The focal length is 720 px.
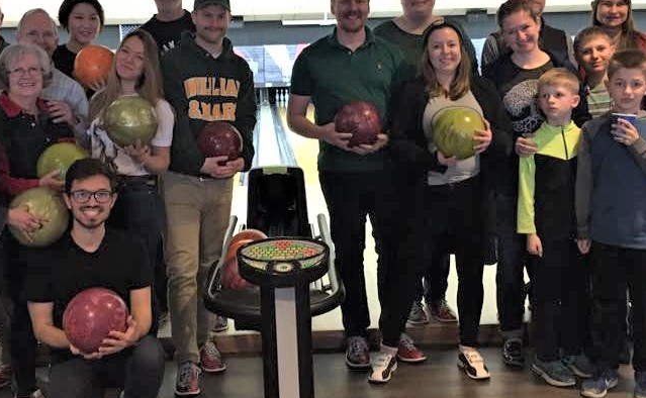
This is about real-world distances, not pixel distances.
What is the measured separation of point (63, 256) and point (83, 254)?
0.15 feet

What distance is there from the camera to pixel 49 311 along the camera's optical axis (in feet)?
5.27

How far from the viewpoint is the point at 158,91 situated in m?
1.92

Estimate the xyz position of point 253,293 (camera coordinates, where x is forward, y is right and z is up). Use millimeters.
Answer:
(1594, -155, -210)

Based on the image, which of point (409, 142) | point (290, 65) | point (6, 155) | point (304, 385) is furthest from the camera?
point (290, 65)

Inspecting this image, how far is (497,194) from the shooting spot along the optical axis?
2096 millimetres

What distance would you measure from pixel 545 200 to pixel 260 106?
9.73 m

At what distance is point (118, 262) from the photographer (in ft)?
5.40

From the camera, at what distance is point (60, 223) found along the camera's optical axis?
63.6 inches

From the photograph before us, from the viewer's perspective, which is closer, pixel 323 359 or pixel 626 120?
pixel 626 120

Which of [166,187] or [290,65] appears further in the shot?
[290,65]

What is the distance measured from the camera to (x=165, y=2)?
2.35m

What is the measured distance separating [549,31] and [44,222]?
1556 millimetres

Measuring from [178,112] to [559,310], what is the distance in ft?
4.02

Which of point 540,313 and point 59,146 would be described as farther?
point 540,313

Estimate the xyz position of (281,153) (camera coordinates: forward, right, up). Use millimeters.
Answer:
(7999, -462, 509)

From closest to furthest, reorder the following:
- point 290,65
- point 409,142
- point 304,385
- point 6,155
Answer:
point 304,385
point 6,155
point 409,142
point 290,65

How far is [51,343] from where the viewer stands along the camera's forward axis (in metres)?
1.59

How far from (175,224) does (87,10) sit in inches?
30.9

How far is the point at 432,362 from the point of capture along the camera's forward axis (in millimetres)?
2298

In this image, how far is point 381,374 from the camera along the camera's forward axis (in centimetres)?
214

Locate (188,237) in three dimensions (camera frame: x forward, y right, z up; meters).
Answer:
(2.06, -0.39, -0.11)

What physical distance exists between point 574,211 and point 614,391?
528mm
